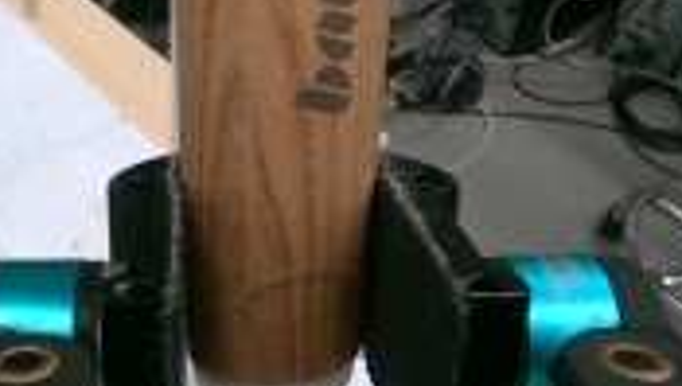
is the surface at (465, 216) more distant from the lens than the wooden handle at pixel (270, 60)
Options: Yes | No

Yes

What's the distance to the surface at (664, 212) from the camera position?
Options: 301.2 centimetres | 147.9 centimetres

147.9 centimetres

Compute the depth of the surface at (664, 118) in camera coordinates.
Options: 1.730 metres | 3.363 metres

1.730 metres

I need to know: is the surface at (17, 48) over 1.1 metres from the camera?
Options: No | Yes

No

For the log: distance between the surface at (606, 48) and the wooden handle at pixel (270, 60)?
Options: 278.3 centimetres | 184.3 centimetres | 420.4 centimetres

184.3 centimetres

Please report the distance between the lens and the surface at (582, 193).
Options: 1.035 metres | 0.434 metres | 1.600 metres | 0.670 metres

1.600 metres

